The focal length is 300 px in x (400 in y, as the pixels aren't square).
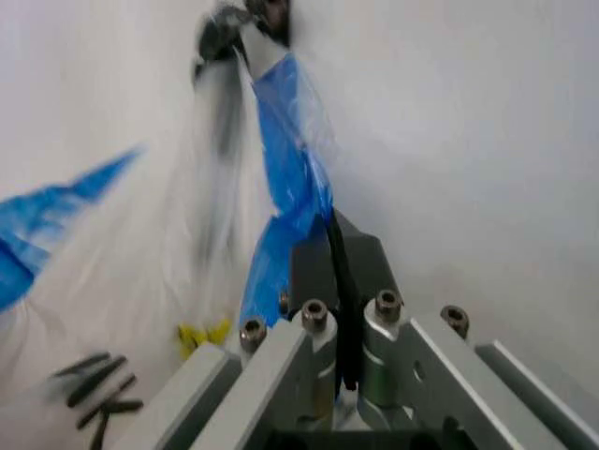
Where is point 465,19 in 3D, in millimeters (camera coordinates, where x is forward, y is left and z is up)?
(282, -160, 144)

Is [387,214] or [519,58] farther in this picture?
[387,214]

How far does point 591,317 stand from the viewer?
0.31 m

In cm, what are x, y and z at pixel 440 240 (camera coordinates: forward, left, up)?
(33.8, -16.3, -1.4)

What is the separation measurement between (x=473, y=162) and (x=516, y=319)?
5.63 inches

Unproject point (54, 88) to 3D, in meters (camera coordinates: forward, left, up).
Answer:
(0.463, 0.369, 0.155)

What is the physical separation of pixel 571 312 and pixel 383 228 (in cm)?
20.3

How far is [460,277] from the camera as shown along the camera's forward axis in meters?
0.34

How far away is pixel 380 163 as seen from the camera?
0.34m

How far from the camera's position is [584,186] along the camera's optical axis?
28.5 centimetres

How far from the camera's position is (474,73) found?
0.955ft

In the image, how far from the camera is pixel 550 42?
0.27 metres

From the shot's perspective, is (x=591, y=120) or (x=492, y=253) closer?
(x=591, y=120)

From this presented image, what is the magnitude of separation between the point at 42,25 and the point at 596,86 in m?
0.67

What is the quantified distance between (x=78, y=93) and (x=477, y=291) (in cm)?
57.8

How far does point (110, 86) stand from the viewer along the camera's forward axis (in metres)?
0.43

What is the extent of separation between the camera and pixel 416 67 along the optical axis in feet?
1.00

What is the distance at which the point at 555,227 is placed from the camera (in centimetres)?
30.1

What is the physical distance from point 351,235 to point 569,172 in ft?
0.95

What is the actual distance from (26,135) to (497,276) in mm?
714
